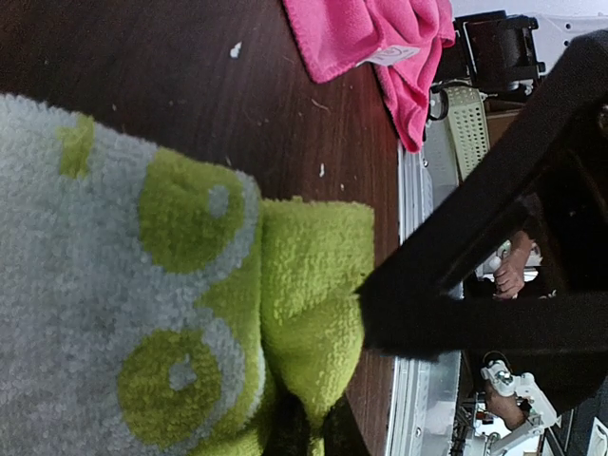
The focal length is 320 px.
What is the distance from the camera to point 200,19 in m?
0.079

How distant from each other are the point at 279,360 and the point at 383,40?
16.6cm

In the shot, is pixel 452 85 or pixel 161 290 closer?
pixel 161 290

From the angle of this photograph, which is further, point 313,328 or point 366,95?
point 366,95

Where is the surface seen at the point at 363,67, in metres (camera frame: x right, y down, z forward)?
(0.036, -0.120, 0.203)

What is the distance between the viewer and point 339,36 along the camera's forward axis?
14.9 centimetres

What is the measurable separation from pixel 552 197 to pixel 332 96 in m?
0.115

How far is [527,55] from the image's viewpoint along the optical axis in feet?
0.775

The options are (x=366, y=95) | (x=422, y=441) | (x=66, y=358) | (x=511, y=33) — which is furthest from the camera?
(x=422, y=441)

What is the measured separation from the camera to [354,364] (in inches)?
3.25

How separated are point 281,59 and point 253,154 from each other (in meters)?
0.049

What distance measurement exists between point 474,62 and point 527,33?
68mm

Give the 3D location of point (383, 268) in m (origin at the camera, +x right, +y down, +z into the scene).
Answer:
(0.014, 0.006, 0.062)

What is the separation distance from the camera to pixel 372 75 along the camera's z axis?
0.222 m

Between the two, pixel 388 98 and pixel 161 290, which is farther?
pixel 388 98

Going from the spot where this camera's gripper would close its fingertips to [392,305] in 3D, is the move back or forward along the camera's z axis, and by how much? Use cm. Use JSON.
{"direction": "back", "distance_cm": 3.4}

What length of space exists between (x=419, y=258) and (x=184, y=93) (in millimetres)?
72

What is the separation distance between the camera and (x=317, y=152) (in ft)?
0.452

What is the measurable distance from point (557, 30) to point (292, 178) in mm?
322

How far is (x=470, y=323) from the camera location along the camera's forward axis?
5.0 cm

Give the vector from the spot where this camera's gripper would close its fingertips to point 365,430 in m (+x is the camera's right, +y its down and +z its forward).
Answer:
(0.031, 0.064, 0.074)

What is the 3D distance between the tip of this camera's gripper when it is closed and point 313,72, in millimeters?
135

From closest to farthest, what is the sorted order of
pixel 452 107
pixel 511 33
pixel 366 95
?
pixel 366 95
pixel 511 33
pixel 452 107

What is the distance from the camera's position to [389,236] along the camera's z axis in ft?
0.712

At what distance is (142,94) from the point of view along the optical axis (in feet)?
0.213

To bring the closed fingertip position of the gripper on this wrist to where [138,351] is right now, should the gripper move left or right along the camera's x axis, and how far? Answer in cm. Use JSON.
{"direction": "left", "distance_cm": 3.2}

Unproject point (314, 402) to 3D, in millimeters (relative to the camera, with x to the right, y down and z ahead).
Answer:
(1, 42, 74)
